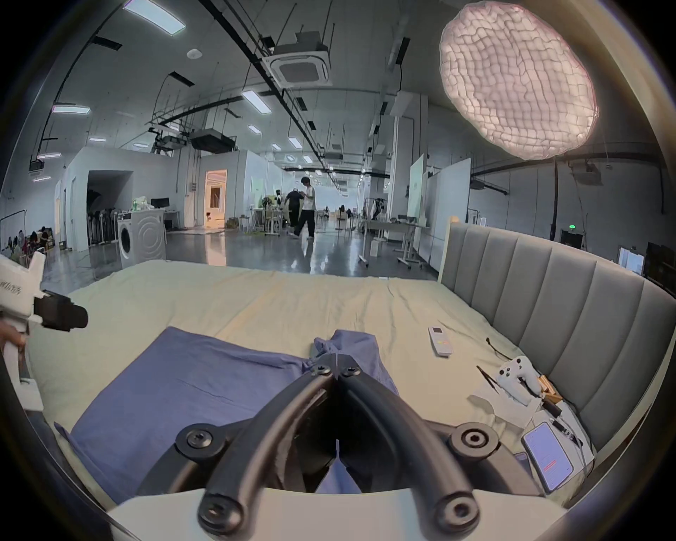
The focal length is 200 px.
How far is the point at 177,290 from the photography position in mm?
659

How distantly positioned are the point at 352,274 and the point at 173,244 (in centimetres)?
446.9

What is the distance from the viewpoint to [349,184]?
264.64 inches

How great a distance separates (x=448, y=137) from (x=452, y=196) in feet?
16.668

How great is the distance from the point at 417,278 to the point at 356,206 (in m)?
4.771

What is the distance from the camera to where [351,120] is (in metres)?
5.916

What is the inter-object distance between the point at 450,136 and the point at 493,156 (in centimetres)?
205.2

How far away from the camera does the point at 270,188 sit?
272.08 inches

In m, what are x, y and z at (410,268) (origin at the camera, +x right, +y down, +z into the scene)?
(1.201, -0.030, 3.199)

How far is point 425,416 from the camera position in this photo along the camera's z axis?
284 mm

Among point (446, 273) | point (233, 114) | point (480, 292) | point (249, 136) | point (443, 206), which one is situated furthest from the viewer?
point (249, 136)

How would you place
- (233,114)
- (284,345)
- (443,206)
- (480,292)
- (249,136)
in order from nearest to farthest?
1. (284,345)
2. (480,292)
3. (443,206)
4. (233,114)
5. (249,136)

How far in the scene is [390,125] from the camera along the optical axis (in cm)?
539.5

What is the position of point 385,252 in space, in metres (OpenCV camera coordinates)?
(1.068, -0.421, 4.415)

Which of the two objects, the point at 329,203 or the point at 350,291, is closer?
the point at 350,291

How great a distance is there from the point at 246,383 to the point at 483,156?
366.09 inches

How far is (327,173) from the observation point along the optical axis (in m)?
6.669

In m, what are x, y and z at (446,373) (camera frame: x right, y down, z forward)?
(0.257, 0.245, 0.392)

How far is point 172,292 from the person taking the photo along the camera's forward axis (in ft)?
2.076

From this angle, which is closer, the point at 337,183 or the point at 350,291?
the point at 350,291

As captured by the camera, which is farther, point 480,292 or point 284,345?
point 480,292

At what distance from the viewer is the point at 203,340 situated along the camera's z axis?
0.422 meters

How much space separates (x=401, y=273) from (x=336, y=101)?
239.55 inches
